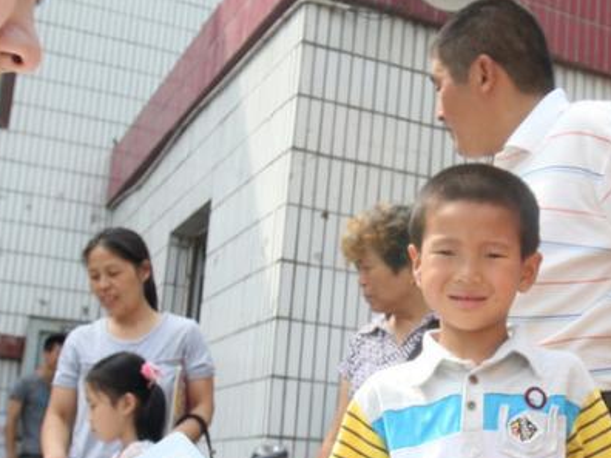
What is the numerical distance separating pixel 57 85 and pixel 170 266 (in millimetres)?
3105

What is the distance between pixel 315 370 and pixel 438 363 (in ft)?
7.14

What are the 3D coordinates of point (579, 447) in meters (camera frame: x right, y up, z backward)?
(0.54, -0.43, -1.94)

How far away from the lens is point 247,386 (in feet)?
13.9

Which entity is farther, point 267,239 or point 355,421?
point 267,239

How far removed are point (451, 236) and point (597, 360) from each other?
1.46 ft

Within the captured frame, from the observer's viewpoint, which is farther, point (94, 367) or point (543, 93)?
point (94, 367)

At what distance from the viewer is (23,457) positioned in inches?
261

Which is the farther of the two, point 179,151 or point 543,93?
point 179,151

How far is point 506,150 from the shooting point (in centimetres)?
239

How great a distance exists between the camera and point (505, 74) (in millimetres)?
2559

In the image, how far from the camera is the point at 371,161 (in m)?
4.37

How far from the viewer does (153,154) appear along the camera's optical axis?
22.7ft

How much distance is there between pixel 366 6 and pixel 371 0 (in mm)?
33

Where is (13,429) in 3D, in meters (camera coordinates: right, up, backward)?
(-1.91, -1.32, -6.71)

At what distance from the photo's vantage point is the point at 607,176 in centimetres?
218

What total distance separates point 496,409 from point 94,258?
7.92 feet

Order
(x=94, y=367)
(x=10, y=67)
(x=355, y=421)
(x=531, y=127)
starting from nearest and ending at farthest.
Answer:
1. (x=10, y=67)
2. (x=355, y=421)
3. (x=531, y=127)
4. (x=94, y=367)

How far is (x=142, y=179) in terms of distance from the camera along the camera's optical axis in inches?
287

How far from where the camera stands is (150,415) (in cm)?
378

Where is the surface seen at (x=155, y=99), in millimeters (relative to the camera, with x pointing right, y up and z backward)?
(-1029, 886, -7133)

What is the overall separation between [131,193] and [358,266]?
14.8ft

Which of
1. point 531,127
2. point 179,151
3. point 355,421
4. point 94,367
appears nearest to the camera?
point 355,421
